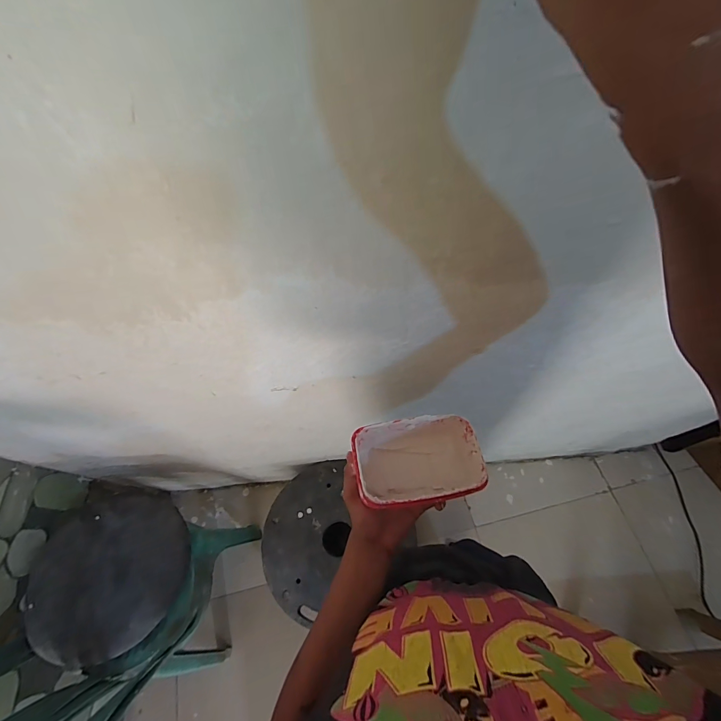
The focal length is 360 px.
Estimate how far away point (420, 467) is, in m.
0.42
